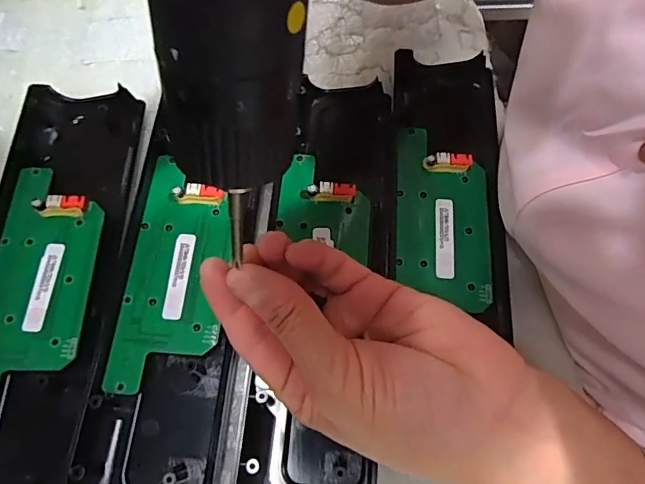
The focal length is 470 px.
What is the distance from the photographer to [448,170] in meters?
0.29

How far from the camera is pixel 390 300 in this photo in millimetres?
195

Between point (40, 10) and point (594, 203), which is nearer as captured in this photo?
point (594, 203)

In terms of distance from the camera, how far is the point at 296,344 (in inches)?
6.41

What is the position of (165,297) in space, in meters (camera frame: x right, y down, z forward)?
(-0.086, 0.030, 0.257)

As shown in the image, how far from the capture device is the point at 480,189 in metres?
0.28

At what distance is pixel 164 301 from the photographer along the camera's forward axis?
0.26 m

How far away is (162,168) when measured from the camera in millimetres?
285

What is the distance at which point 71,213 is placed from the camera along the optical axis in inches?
10.64

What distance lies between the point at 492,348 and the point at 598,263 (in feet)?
0.17

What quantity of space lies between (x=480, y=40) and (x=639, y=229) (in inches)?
9.45

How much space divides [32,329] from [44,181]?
0.291 ft

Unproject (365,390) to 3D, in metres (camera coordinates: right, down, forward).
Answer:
(0.014, 0.049, 0.153)

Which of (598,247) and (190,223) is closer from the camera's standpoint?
(598,247)

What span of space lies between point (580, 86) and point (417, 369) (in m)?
0.11

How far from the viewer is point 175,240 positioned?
26.8 cm

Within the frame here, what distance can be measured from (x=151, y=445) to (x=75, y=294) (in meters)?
0.09

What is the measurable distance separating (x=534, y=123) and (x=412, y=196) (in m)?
0.10

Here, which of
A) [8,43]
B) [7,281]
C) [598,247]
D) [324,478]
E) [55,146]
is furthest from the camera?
[8,43]

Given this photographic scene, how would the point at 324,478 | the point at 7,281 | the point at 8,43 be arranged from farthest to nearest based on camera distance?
the point at 8,43 > the point at 7,281 > the point at 324,478

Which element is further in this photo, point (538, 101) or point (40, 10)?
point (40, 10)

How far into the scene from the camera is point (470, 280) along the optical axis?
263 mm

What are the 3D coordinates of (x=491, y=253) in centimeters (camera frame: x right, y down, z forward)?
(9.7, 0.6, 27.0)
